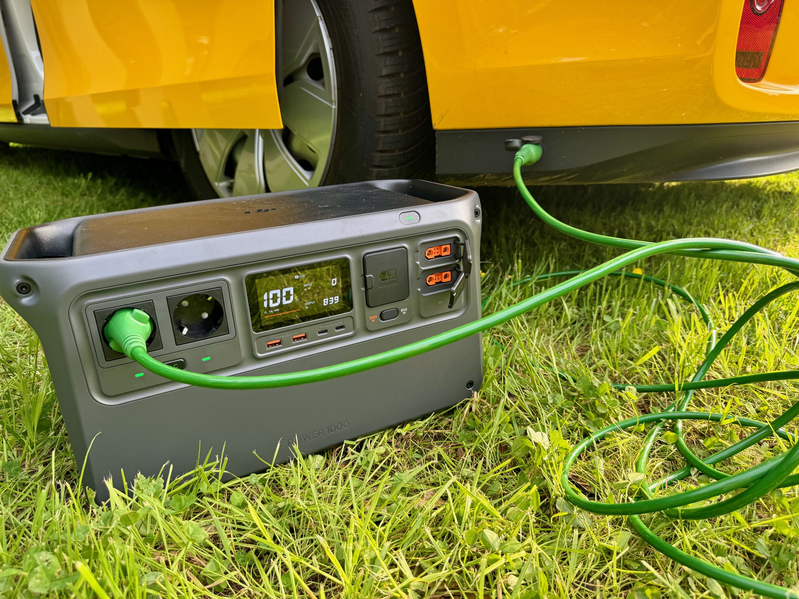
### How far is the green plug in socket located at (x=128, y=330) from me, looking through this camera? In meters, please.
0.545 m

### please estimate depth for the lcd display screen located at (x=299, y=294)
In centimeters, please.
63.0 cm

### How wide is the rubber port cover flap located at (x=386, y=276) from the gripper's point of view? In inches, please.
1.8 in

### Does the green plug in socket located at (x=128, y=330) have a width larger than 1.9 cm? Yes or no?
Yes

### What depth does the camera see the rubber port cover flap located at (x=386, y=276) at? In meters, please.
0.667 m

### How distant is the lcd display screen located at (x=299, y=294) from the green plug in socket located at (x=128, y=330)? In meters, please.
0.159 m

